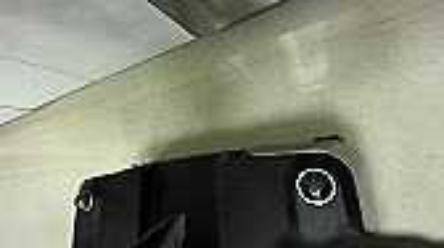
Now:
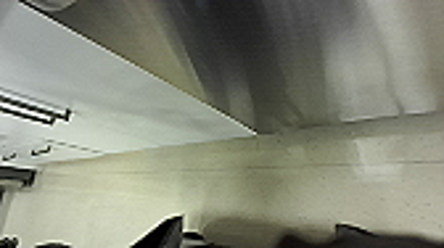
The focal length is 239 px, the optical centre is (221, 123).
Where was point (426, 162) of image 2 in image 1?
[362, 28]
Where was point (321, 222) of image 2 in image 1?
[270, 116]
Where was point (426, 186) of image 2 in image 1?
[363, 51]
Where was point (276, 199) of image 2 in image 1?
[223, 106]
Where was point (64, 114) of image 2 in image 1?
out of view
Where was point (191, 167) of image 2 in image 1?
[130, 101]
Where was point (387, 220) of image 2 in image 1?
[330, 95]
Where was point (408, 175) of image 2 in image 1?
[346, 46]
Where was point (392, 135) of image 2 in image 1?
[328, 10]
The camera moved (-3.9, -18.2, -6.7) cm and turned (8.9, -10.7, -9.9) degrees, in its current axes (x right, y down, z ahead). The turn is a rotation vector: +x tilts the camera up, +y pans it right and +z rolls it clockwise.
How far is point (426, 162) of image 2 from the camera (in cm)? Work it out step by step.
In image 1: (362, 28)
Lens distortion: small
With the camera's turn undone = (362, 28) rotated by (-8.9, 10.7, 9.9) degrees = (435, 90)
Parallax in y = 90 - 162 = -72 px
Pixels from centre = 90 - 123 = -33 px
Depth = (focal length * move down - pixels from centre * move ahead) / parallax = (239 * (-18.2) - (-33) * (-6.7)) / (-72) = (-4349.8 - 221.1) / (-72) = -4570.9 / (-72) = 63.5 cm
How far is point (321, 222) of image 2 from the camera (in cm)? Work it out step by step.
In image 1: (270, 116)
Lens distortion: small
With the camera's turn undone = (270, 116) rotated by (-8.9, 10.7, 9.9) degrees = (317, 167)
Parallax in y = 167 - 222 = -55 px
Pixels from centre = 167 - 123 = 44 px
Depth = (focal length * move down - pixels from centre * move ahead) / parallax = (239 * (-18.2) - 44 * (-6.7)) / (-55) = (-4349.8 - (-294.8)) / (-55) = -4055 / (-55) = 73.7 cm
